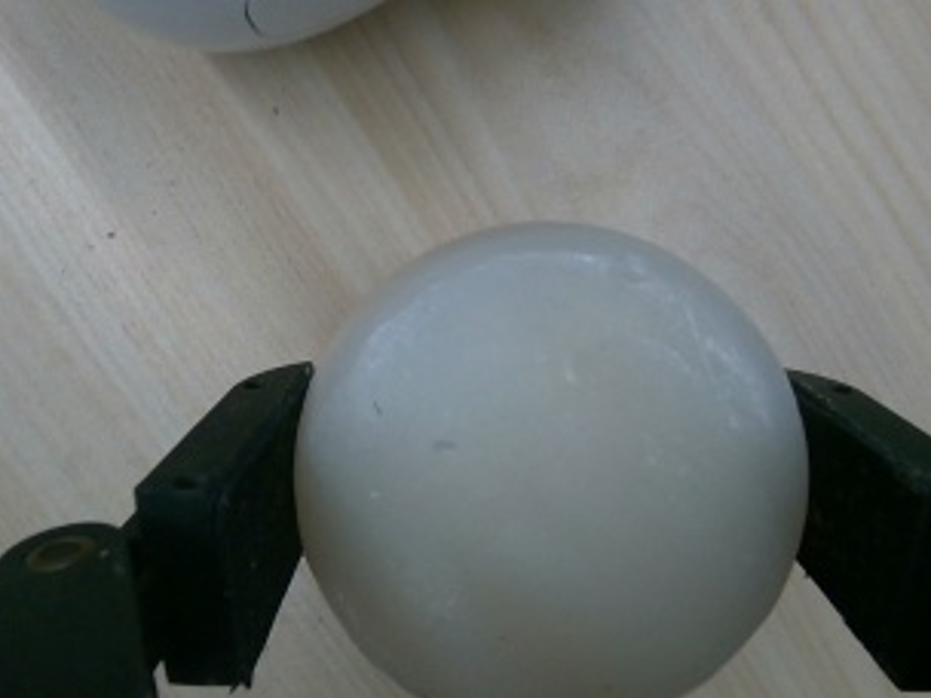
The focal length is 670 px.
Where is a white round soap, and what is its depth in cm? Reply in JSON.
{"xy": [549, 451], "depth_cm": 7.4}
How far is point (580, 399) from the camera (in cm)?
7.4
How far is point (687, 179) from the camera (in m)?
0.148
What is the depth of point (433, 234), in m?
0.144
